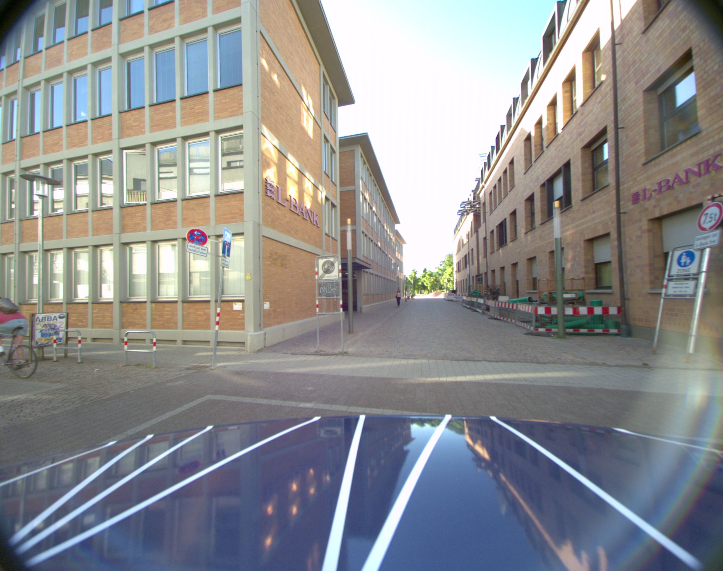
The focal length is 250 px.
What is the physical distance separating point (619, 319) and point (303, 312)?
11084mm

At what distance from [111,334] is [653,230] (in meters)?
17.0

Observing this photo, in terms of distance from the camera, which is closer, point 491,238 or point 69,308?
point 69,308

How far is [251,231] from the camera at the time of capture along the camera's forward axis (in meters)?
7.22

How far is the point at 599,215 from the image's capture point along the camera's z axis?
9.29 metres

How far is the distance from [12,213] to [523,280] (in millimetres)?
25675

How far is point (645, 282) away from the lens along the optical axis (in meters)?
7.43

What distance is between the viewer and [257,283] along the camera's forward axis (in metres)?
7.50

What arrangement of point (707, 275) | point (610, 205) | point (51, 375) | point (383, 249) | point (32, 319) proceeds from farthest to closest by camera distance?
1. point (383, 249)
2. point (610, 205)
3. point (32, 319)
4. point (51, 375)
5. point (707, 275)

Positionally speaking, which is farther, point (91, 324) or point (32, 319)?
point (91, 324)

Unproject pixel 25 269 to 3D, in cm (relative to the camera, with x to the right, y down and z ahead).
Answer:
(-1294, -73, 975)

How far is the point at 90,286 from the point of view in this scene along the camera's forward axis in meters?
8.79

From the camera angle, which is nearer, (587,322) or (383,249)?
(587,322)

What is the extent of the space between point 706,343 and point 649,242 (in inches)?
118

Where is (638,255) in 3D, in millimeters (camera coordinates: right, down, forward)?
(8316, -994, 7675)

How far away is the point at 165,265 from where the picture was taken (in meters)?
8.22

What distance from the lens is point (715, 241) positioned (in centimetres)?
500

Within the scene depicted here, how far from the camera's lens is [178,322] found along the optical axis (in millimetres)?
7900

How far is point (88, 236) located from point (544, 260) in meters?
20.0

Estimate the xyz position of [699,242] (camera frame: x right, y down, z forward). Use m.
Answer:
(6.98, -0.94, 5.26)

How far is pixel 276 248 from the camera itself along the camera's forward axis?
28.6ft

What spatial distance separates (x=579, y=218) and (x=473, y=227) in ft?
78.6

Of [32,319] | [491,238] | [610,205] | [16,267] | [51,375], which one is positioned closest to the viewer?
[51,375]
